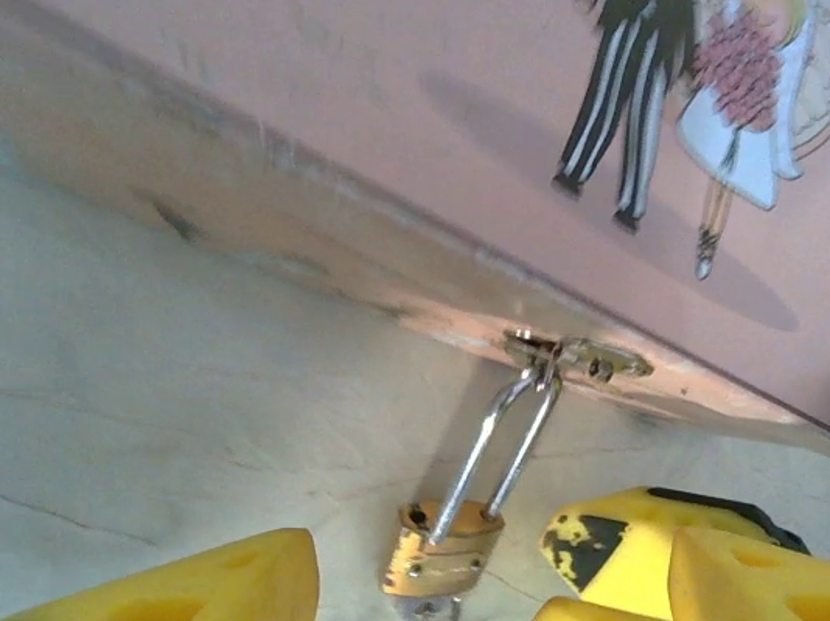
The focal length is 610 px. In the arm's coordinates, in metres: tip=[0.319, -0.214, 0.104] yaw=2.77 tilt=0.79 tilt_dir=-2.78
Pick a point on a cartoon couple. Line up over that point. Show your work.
Cartoon couple: at (743, 69)
Where the gripper would land: (294, 475)
Error right in the picture: about 0.065 m
Error up in the picture: about 0.093 m
Picture right, in the arm's axes = (cos(yaw), sin(yaw)) = (cos(2.77), sin(2.77)) = (-0.932, 0.363)
Picture up, in the arm's axes = (-sin(yaw), cos(yaw)) = (-0.363, -0.932)
Move = error right * picture right + error up * picture up = 0.065 * (-0.932, 0.363) + 0.093 * (-0.363, -0.932) = (-0.094, -0.063) m
Target = tip + move = (0.319, -0.214) + (-0.094, -0.063) = (0.225, -0.277) m
Length of the move = sqrt((-0.094)^2 + (-0.063)^2) = 0.113 m
Lined up before the move (within 0.02 m)? 0.113 >= 0.02, so no
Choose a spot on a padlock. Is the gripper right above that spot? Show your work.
Padlock: at (446, 539)
Where the gripper would land: (294, 475)
Error right in the picture: about 0.033 m
Error up in the picture: about -0.017 m
Picture right, in the arm's axes = (cos(yaw), sin(yaw)) = (cos(2.77), sin(2.77)) = (-0.932, 0.363)
Picture up, in the arm's axes = (-sin(yaw), cos(yaw)) = (-0.363, -0.932)
Move = error right * picture right + error up * picture up = 0.033 * (-0.932, 0.363) + (-0.017) * (-0.363, -0.932) = (-0.025, 0.028) m
Target = tip + move = (0.319, -0.214) + (-0.025, 0.028) = (0.294, -0.186) m
Length of the move = sqrt((-0.025)^2 + 0.028^2) = 0.038 m
Lined up (within 0.02 m)? 0.038 >= 0.02, so no
